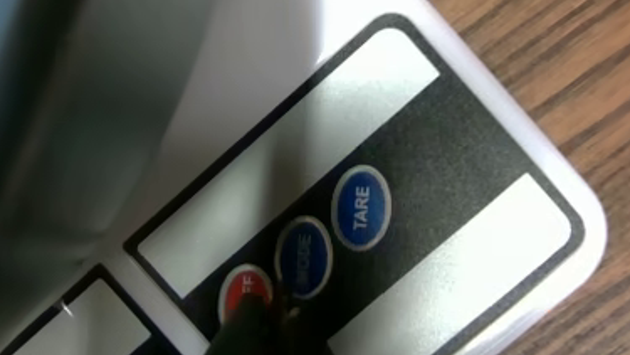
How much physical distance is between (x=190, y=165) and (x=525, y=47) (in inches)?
2.93

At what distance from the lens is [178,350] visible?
106mm

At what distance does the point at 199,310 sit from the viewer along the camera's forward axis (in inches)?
4.15

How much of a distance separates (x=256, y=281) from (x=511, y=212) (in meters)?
0.05

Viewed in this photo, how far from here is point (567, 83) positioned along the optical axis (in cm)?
11.7

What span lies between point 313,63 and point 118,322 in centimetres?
6.2

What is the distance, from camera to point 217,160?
10.2 cm

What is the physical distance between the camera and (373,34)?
3.89 inches

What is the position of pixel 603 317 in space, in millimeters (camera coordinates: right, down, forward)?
(59, 28, 119)

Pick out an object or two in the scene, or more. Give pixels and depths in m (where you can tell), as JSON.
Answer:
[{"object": "red button", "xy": [239, 288]}, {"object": "white scale", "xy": [444, 164], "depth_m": 0.102}]

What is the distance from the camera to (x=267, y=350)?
0.265ft

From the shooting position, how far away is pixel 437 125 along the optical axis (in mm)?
101

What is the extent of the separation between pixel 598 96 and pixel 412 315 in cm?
6.0

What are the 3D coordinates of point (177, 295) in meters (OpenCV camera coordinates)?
(-0.026, 0.022, 0.105)

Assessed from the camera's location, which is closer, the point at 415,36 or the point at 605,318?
the point at 415,36

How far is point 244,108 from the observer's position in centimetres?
10.1
